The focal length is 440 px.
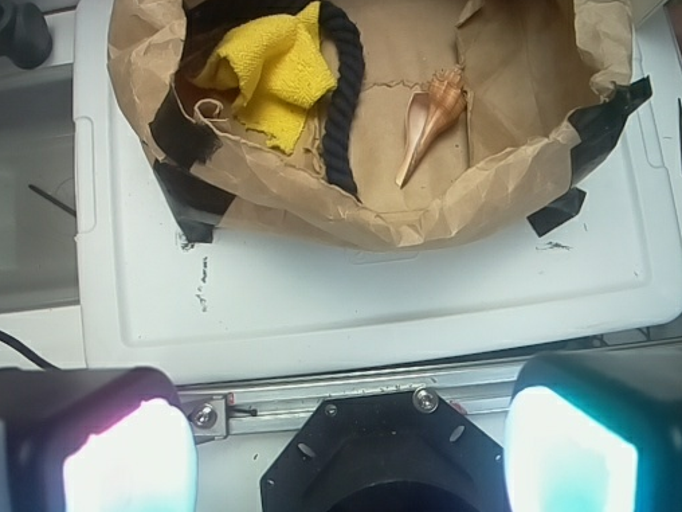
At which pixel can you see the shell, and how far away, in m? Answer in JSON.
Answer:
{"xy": [430, 122], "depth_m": 0.282}

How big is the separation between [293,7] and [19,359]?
0.319m

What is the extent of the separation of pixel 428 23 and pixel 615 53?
5.64 inches

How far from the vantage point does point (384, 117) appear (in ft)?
0.947

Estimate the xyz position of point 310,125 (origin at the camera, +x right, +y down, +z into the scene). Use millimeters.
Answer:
(-19, -84, 283)

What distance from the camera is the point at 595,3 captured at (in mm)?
187

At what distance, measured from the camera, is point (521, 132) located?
11.09 inches

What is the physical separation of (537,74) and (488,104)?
37 millimetres

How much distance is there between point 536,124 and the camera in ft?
0.924

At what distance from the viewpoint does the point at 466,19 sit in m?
0.292

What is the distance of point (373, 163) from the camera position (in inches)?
11.26

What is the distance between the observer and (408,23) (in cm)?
29.3

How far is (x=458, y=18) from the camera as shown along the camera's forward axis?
29.4 cm

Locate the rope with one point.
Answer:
(345,83)

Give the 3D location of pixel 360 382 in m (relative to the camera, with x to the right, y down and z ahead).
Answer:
(0.013, 0.082, 0.292)

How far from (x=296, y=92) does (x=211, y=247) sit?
0.115m
